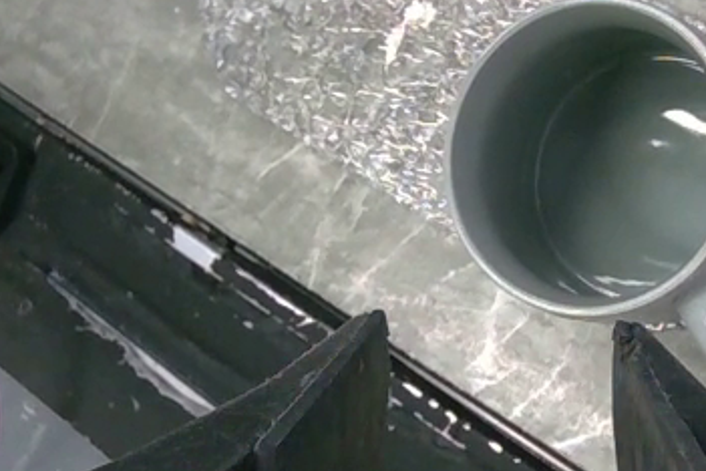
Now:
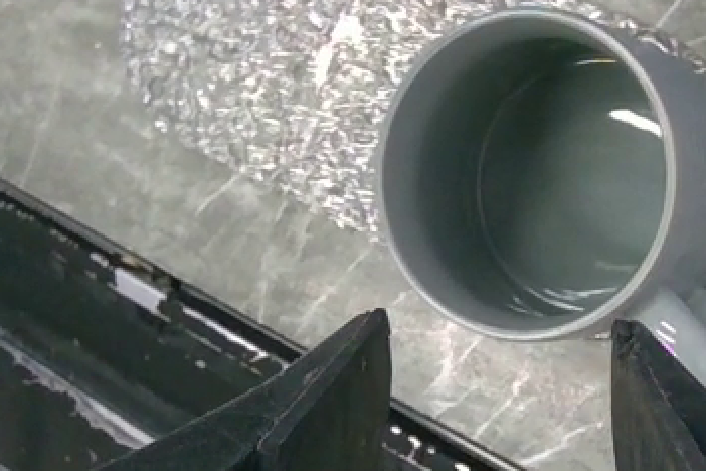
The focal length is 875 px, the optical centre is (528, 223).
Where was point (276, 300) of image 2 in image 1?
[328, 268]
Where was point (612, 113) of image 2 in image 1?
[666, 113]
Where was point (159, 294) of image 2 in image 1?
[214, 254]
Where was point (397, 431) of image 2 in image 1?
[434, 405]
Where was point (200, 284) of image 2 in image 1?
[254, 247]
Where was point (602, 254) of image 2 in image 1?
[649, 248]
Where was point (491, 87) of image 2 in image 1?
[560, 74]
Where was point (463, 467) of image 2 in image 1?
[496, 446]
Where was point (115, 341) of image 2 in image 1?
[167, 295]
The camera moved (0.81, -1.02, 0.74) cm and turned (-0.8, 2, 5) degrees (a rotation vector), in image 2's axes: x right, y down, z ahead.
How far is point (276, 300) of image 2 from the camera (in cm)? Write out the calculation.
Same point in image 1: (328, 268)
Lens distortion: small
With the camera's turn undone = (328, 268) rotated by (0.8, -2, -5) degrees = (300, 275)
Shift in y = 275 - 300 = -25 px
Pixels from centre = 275 - 223 = 52 px
Depth = (focal length * move down - pixels from centre * move ahead) / shift = (875 * (-1.02) - 52 * 0.74) / (-25) = (-892.5 - 38.48) / (-25) = -930.98 / (-25) = 37.2 cm
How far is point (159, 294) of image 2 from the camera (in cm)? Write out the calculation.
Same point in image 1: (214, 254)
Lens distortion: small
With the camera's turn undone = (214, 254) rotated by (0.8, -2, -5) degrees = (183, 271)
Shift in x = 183 - 159 = 24 px
Pixels from centre = 183 - 528 = -345 px
Depth = (focal length * move right - pixels from centre * move ahead) / shift = (875 * 0.81 - (-345) * 0.74) / 24 = (708.75 - (-255.3)) / 24 = 964.05 / 24 = 40.2 cm
